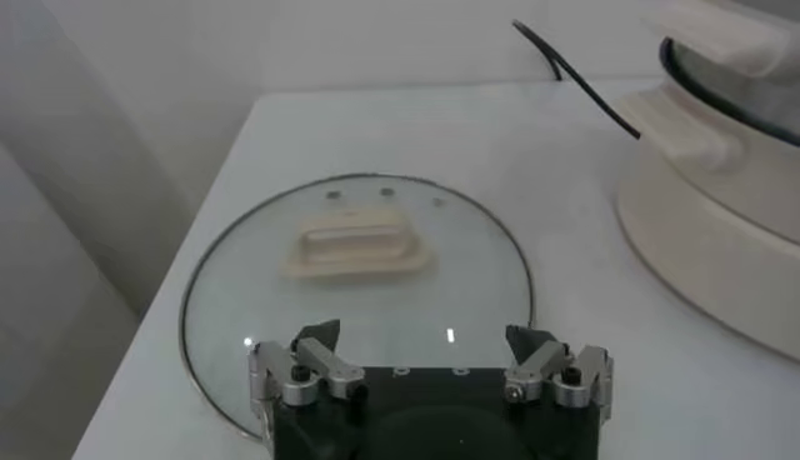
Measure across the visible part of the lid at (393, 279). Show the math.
Real span ≈ 28.4 cm
Edge pixels: (181, 338), (516, 245)
Apparent span = √((516 − 181)² + (338 − 245)²) = 348 px
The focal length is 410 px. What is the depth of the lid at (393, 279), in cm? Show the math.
Depth = focal length × real span / apparent span = 410 × 28.4 / 348 = 33.5 cm
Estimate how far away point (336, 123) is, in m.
0.544
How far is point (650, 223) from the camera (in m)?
0.340
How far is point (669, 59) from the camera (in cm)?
30.7
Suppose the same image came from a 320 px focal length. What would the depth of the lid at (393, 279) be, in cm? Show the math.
Depth = focal length × real span / apparent span = 320 × 28.4 / 348 = 26.1 cm
